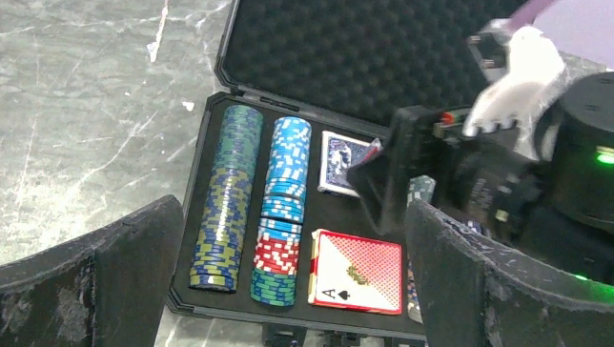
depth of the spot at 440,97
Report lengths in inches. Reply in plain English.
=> Roughly 19.3 inches.
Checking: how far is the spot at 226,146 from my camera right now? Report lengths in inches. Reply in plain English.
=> Looks like 15.0 inches.
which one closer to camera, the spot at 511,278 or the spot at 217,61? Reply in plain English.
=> The spot at 511,278, it seems.
